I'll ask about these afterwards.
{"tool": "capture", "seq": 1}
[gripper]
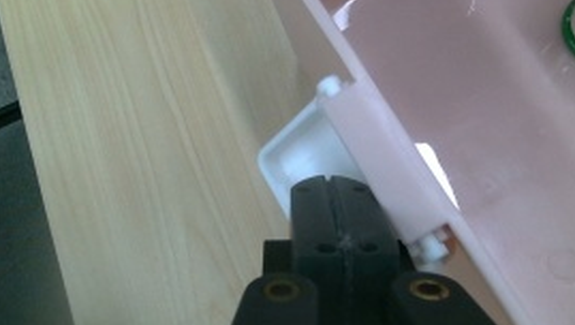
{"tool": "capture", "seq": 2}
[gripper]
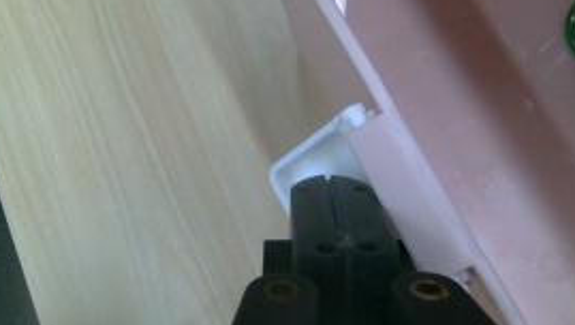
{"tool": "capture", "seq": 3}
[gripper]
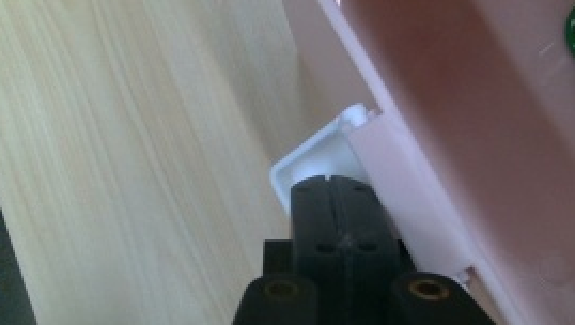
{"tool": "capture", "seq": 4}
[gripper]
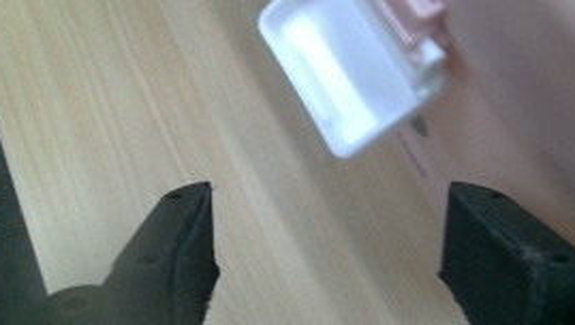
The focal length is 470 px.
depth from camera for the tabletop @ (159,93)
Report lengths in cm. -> 24.1 cm
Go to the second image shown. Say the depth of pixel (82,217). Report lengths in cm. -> 22.8 cm
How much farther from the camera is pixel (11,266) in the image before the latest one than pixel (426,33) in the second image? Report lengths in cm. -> 9.7 cm
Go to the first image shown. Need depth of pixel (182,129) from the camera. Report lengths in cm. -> 23.8 cm
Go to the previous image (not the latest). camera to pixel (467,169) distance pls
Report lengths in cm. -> 20.2 cm
